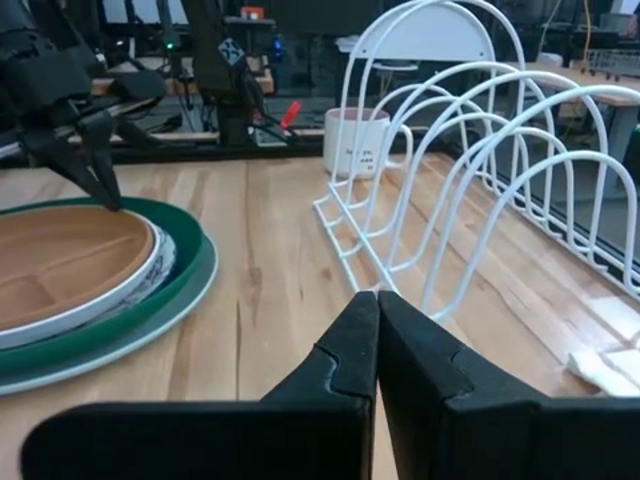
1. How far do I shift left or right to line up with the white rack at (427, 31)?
7.5 centimeters to the right
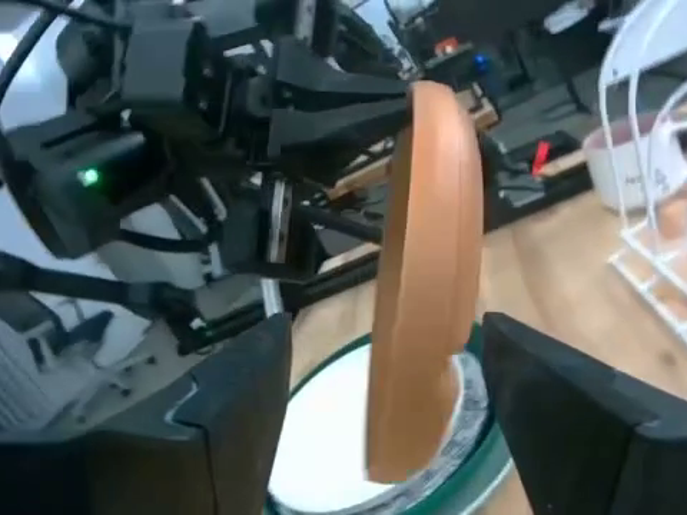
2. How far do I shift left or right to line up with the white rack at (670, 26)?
24.9 centimeters to the right
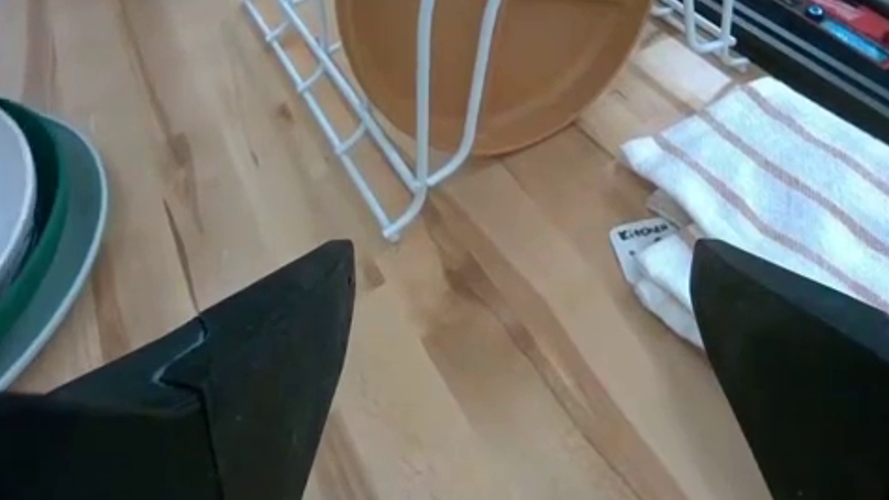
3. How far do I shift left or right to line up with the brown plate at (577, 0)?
3.8 centimeters to the right
